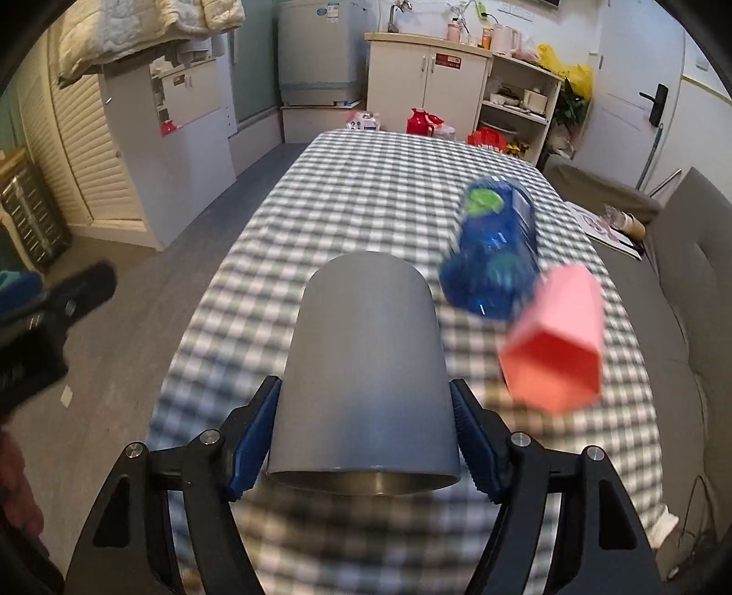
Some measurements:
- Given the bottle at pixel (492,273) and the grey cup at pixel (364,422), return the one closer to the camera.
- The grey cup
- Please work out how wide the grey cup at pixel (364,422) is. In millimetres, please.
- 60 millimetres
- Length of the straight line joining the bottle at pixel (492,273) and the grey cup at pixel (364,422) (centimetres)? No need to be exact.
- 11 centimetres
